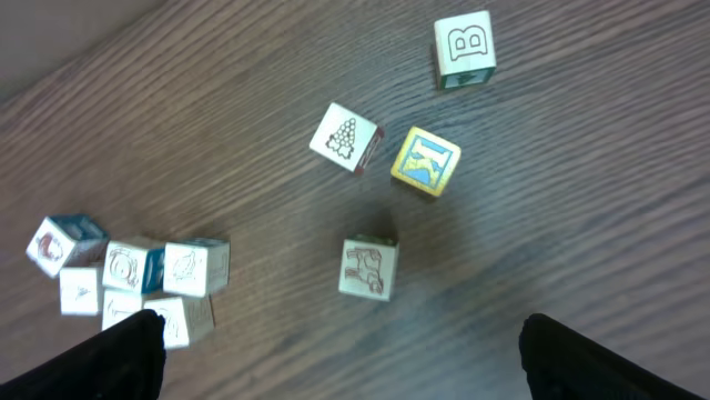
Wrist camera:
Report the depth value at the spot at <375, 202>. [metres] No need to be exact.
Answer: 0.23
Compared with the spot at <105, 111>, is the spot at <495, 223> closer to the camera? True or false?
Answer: true
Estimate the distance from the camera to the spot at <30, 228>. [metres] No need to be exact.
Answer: 0.29
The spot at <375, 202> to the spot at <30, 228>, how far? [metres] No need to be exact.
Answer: 0.28
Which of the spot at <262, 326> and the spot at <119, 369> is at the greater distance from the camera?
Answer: spot at <262, 326>
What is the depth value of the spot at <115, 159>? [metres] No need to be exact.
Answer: 0.27
